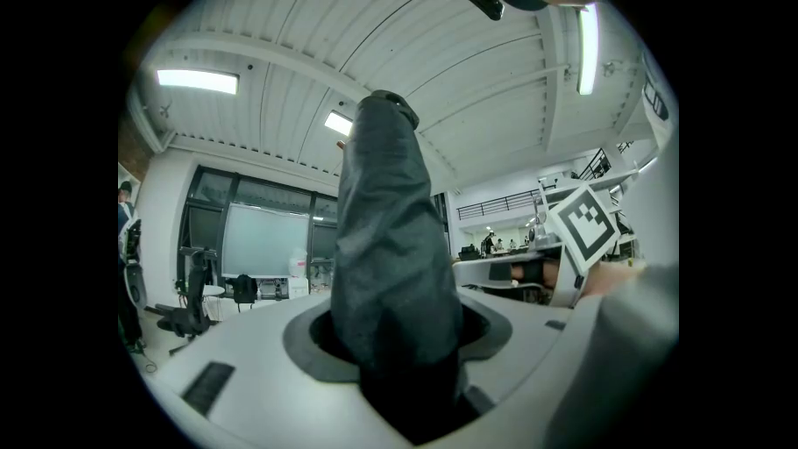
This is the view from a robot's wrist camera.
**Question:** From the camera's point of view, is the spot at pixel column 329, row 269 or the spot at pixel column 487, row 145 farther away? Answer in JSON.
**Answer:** {"result": "spot at pixel column 329, row 269"}

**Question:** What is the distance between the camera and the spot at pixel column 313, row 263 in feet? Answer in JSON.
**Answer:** {"result_ft": 7.3}

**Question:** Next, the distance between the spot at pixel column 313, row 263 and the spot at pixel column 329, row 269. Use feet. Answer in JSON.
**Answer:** {"result_ft": 1.4}

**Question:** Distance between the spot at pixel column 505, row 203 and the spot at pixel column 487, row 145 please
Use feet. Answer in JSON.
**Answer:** {"result_ft": 20.7}

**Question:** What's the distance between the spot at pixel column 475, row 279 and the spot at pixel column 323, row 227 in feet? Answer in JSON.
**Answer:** {"result_ft": 9.5}

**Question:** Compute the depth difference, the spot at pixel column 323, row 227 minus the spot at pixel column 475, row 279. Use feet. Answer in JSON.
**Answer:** {"result_ft": 7.9}

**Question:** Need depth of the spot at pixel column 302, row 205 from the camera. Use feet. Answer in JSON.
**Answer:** {"result_ft": 7.7}

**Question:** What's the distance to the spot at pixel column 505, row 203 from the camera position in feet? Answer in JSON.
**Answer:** {"result_ft": 20.0}

